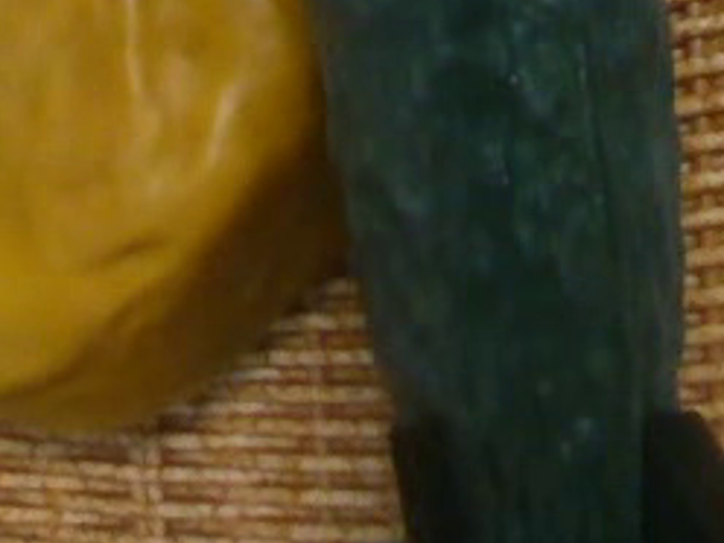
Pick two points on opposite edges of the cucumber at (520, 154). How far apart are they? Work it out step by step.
True size ~ 3.4 cm
Edge pixels: (340, 165), (676, 145)
Size in the image = sqrt((676 - 340)**2 + (165 - 145)**2) = 337 px
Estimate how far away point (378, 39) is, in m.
0.172
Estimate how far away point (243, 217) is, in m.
0.207
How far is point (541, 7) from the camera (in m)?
0.165
